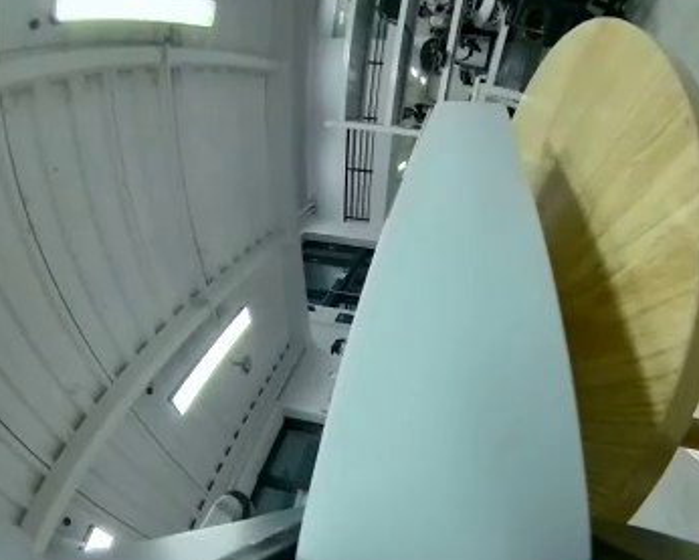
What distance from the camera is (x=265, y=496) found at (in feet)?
12.232

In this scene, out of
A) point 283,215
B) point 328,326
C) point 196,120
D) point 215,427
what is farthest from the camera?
point 328,326

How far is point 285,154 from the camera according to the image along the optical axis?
13.417ft

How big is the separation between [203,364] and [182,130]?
200.4 cm

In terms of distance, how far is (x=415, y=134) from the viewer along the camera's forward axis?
2837 mm

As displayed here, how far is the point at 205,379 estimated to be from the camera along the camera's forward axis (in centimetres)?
272.5

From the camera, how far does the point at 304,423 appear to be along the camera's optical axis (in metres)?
4.558

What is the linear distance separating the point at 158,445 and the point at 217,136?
293.5cm

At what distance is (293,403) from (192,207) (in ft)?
9.892

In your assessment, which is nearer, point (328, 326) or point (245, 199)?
point (245, 199)

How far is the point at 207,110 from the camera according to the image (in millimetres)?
2832

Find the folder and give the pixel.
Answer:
(447, 393)

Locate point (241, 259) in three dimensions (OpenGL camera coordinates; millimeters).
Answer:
(-1274, 259, -3804)

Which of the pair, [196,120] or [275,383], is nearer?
[196,120]

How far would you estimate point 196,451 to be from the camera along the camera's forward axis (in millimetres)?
3117

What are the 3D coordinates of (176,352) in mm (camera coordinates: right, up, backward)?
(-1688, -618, -2900)

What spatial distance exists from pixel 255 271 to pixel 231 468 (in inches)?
101.16

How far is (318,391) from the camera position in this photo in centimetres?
466.8
